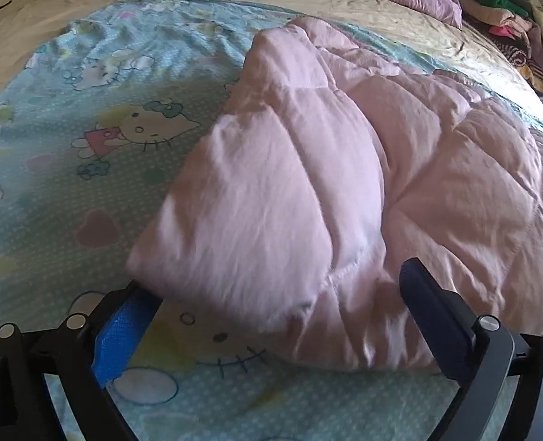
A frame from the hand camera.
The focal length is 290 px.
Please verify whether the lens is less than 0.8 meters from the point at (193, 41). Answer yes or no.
Yes.

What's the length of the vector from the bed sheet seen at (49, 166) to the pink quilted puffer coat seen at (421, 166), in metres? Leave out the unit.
0.280

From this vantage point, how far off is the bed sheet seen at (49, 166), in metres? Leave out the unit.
0.191

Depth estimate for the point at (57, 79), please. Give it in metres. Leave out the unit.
0.267

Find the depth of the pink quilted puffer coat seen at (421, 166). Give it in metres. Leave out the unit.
0.136

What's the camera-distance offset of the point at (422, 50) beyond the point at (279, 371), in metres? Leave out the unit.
0.368

